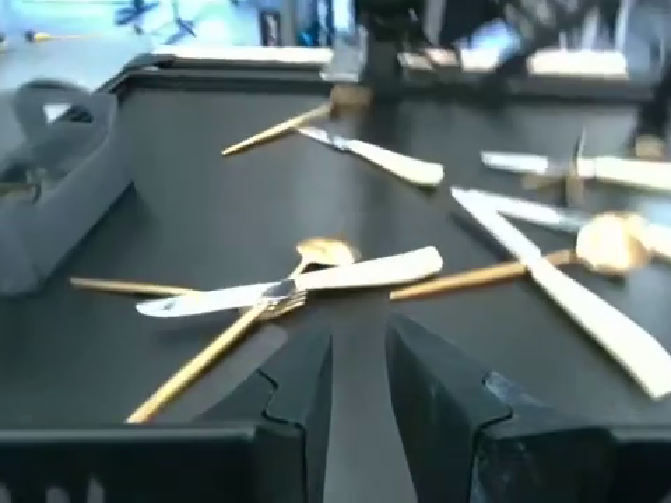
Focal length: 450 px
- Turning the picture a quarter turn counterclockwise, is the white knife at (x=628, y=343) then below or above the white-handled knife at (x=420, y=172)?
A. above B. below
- A
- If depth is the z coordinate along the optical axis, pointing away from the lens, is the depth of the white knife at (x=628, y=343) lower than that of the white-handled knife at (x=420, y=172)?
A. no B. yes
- B
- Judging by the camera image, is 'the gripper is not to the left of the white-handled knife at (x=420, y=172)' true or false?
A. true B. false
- B
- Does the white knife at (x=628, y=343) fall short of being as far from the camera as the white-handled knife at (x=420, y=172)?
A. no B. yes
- B
